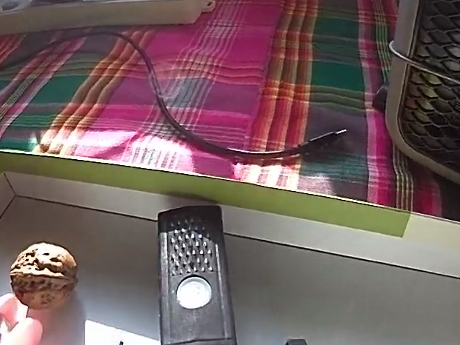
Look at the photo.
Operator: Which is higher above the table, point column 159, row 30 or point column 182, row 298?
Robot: Of point column 159, row 30 and point column 182, row 298, point column 182, row 298 is higher.
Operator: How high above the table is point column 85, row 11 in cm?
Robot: Relative to the table, the height of point column 85, row 11 is 1.6 centimeters.
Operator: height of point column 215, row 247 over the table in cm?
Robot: Measured up from the table, point column 215, row 247 is at 2.4 centimeters.
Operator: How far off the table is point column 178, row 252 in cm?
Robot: Relative to the table, the height of point column 178, row 252 is 2.4 centimeters.
